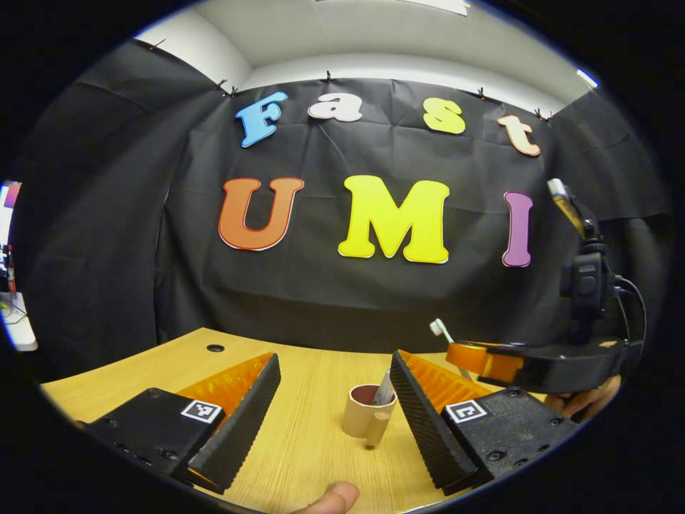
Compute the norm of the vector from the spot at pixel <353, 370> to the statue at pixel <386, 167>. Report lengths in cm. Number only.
Not in view.
Find a tan cup and give the pixel.
<365, 418>
